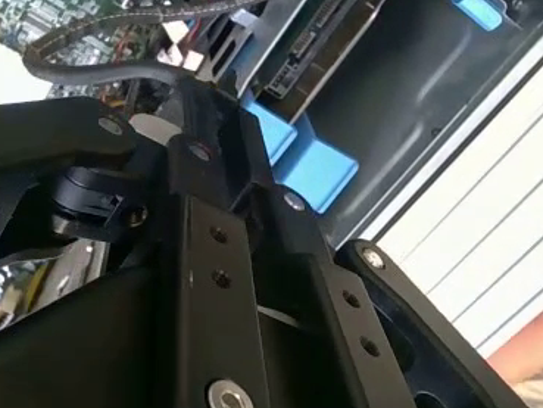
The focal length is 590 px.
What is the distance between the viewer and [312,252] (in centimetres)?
11.2

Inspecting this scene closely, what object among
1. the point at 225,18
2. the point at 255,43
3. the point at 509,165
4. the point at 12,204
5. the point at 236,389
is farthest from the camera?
the point at 509,165

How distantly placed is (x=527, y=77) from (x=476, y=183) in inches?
8.96

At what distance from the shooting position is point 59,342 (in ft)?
0.234

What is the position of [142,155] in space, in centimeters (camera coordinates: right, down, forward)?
(-2.5, -0.9, 11.1)

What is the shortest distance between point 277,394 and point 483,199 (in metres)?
0.381

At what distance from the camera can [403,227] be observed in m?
0.440

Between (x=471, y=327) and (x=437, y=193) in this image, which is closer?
(x=437, y=193)

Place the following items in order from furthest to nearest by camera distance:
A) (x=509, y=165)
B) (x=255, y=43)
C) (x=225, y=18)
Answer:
1. (x=509, y=165)
2. (x=225, y=18)
3. (x=255, y=43)

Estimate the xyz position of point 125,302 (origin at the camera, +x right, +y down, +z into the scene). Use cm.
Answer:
(-2.1, 1.4, 8.3)

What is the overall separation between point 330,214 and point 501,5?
10.5cm

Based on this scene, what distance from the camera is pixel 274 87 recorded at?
214mm

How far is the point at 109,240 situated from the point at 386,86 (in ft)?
0.630

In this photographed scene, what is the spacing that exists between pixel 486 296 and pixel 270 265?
0.413 m

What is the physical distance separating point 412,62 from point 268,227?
0.172 metres

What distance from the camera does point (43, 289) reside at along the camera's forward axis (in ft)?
1.260

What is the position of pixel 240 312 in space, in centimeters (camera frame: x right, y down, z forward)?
(-0.4, 1.5, 8.2)

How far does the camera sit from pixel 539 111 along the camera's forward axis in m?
0.400

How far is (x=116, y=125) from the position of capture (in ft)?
0.356

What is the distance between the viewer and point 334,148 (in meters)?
0.227

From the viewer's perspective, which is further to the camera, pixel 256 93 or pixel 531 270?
pixel 531 270

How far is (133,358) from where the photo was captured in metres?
0.076
